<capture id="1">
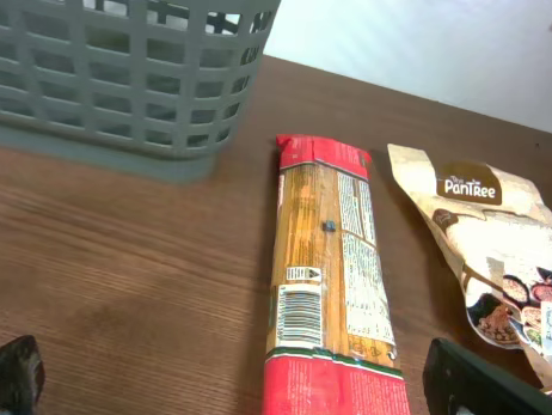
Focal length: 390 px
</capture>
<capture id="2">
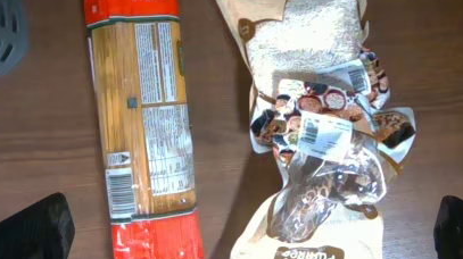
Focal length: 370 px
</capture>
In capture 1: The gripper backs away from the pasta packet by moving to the left.
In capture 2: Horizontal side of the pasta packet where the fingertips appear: right
